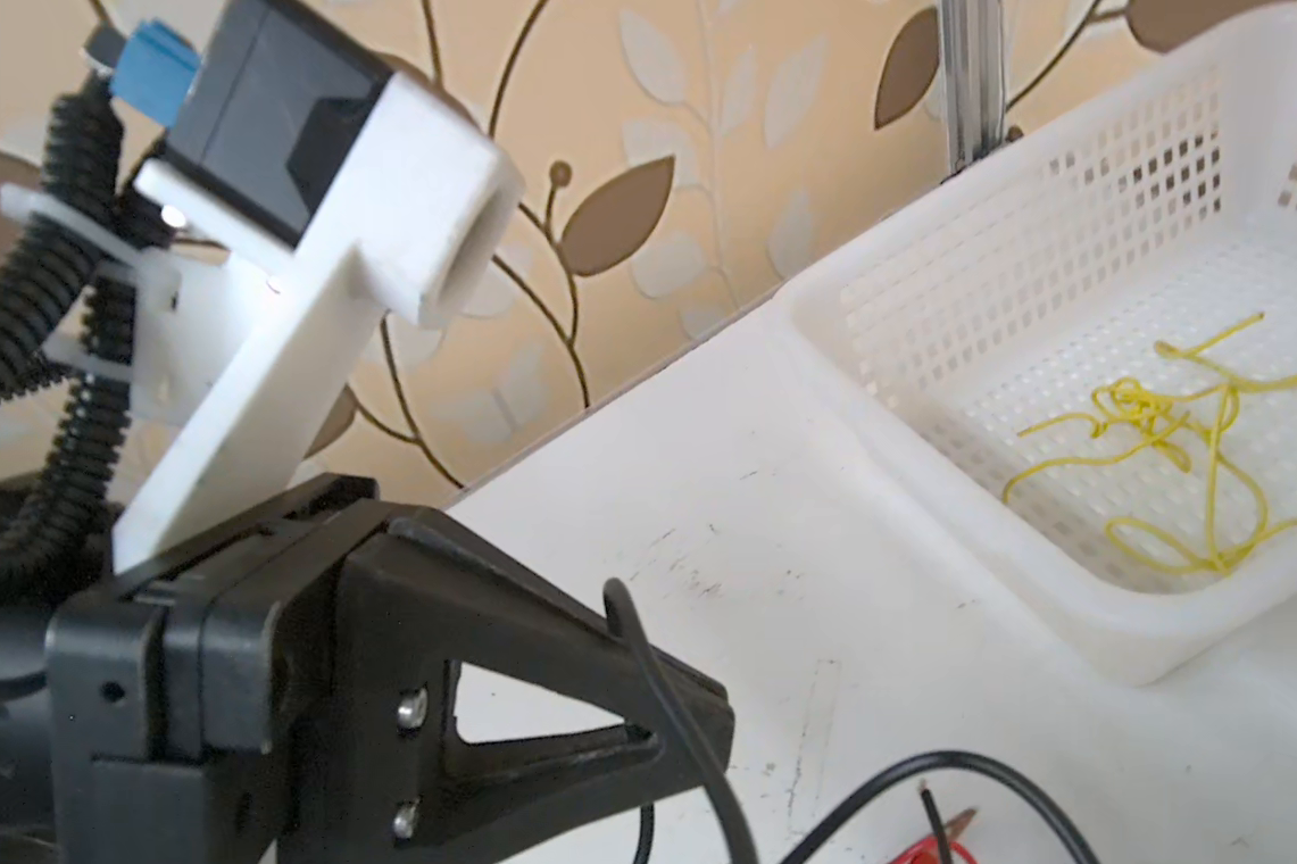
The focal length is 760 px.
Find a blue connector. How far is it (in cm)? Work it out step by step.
Location: (154, 73)
Edge pixels: (136, 108), (174, 32)
Span in the image = sqrt((174 - 136)**2 + (108 - 32)**2) = 85 px
Actual span ~ 1.3 cm
Depth = focal length * actual span / span in the image = 760 * 1.3 / 85 = 11.6 cm
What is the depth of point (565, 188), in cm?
56.4
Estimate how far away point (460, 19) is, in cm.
48.0
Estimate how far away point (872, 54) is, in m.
0.61
